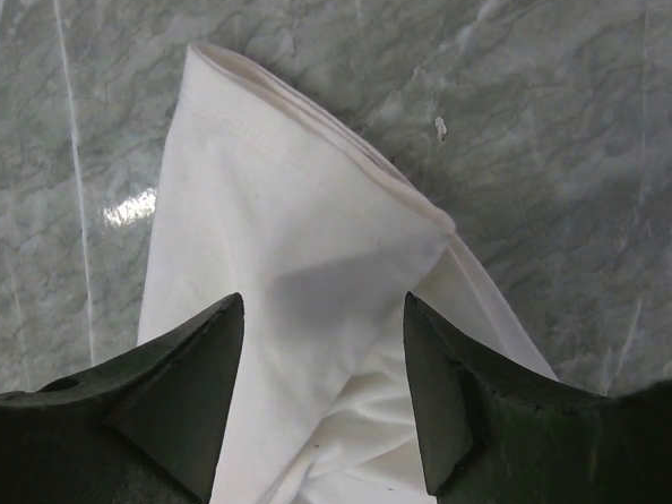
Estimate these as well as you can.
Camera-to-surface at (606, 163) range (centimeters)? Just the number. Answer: 15.8
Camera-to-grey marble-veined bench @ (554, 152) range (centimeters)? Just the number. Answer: 16.0
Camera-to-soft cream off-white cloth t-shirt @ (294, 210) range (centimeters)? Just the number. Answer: 17.1
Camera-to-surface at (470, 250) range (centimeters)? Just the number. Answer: 17.3
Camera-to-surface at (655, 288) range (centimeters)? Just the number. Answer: 16.5
